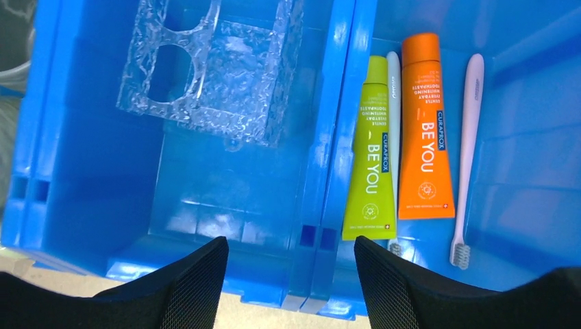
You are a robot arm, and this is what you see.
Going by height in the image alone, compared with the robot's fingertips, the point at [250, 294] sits lower.
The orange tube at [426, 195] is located 6 inches from the end effector's fingertips.
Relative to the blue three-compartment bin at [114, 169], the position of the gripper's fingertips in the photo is lower.
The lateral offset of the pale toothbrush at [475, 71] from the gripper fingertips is 6 inches right.
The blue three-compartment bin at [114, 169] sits 5 inches from the gripper's fingertips.
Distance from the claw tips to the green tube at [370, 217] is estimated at 5 inches.
